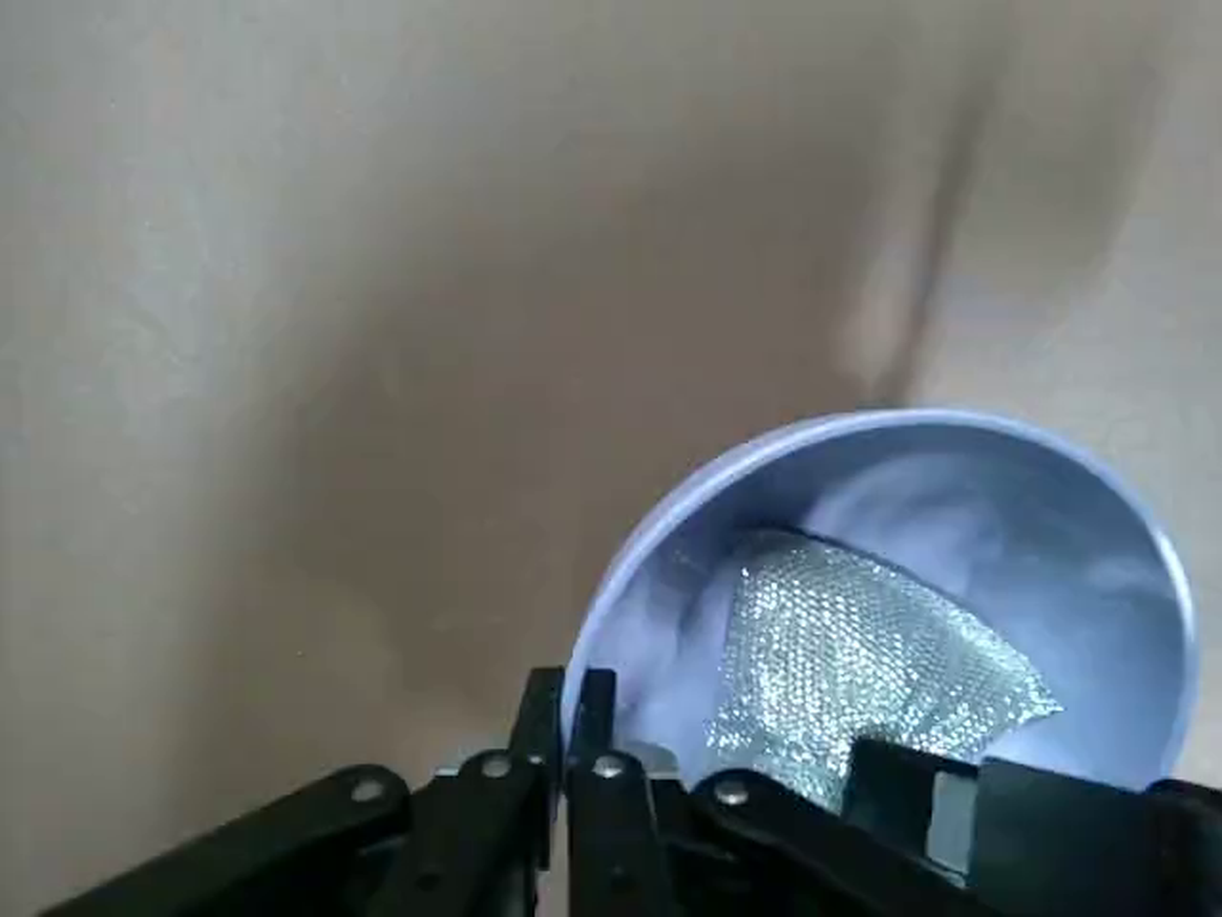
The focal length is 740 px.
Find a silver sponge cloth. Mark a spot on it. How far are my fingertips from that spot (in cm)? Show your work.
Where the fingertips would meet: at (575, 709), depth ≈ 15.6 cm
Silver sponge cloth: at (846, 650), depth ≈ 17.7 cm
Ahead = object depth - fingertip depth = 17.7 - 15.6 = 2.1 cm
Right of the fingertips ≈ 6.4 cm
Down from the fingertips ≈ -0.7 cm
Total distance = √(ahead² + right² + down²) = √(2.1² + 6.4² + (-0.7)²) = 6.8 cm
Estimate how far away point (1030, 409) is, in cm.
18.9
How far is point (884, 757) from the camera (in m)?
0.167
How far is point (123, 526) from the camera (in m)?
0.177
